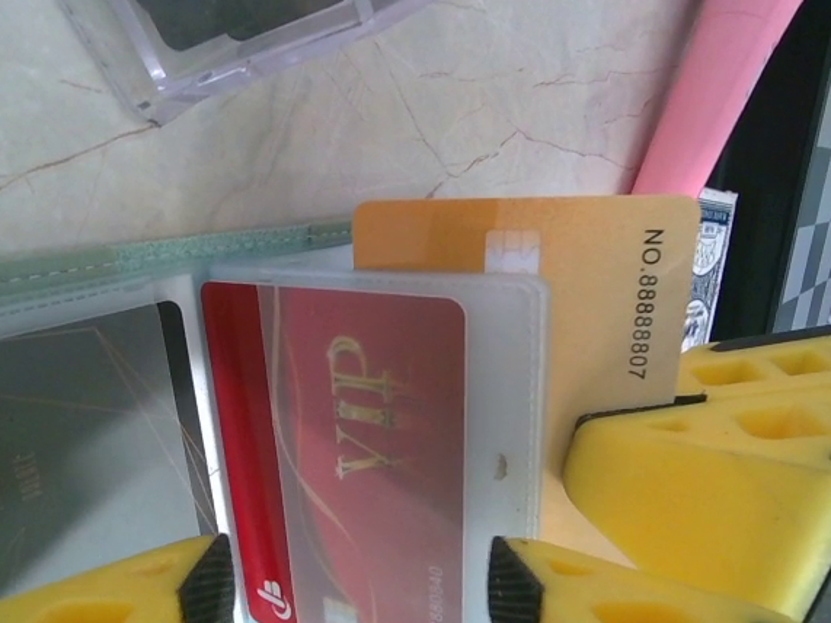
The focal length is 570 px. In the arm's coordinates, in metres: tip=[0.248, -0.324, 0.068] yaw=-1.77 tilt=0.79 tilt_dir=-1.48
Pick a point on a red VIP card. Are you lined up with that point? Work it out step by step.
Red VIP card: pixel (341, 385)
Going straight down, the gripper lands at: (231, 487)
Offset right in the image ~ 0.009 m
Offset up in the image ~ 0.025 m
Image right, in the arm's axes = (cos(yaw), sin(yaw)) = (cos(-1.77), sin(-1.77)) = (-0.198, -0.980)
Image up, in the arm's axes = (-sin(yaw), cos(yaw)) = (0.980, -0.198)
Move = offset right * image right + offset up * image up = 0.009 * (-0.198, -0.980) + 0.025 * (0.980, -0.198) = (0.023, -0.014) m
Goal = tip + move = (0.248, -0.324) + (0.023, -0.014) = (0.271, -0.338) m
Length of the move = sqrt(0.023**2 + (-0.014)**2) = 0.027 m
Lined up (within 0.02 m)? 0.027 >= 0.02, so no
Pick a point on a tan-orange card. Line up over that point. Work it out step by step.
Tan-orange card: pixel (613, 255)
Going straight down, the gripper lands at: (231, 487)
Offset right in the image ~ 0.035 m
Offset up in the image ~ 0.049 m
Image right, in the arm's axes = (cos(yaw), sin(yaw)) = (cos(-1.77), sin(-1.77)) = (-0.198, -0.980)
Image up, in the arm's axes = (-sin(yaw), cos(yaw)) = (0.980, -0.198)
Move = offset right * image right + offset up * image up = 0.035 * (-0.198, -0.980) + 0.049 * (0.980, -0.198) = (0.041, -0.044) m
Goal = tip + move = (0.248, -0.324) + (0.041, -0.044) = (0.289, -0.368) m
Length of the move = sqrt(0.041**2 + (-0.044)**2) = 0.060 m
Already lined up (within 0.02 m)? 0.060 >= 0.02, so no
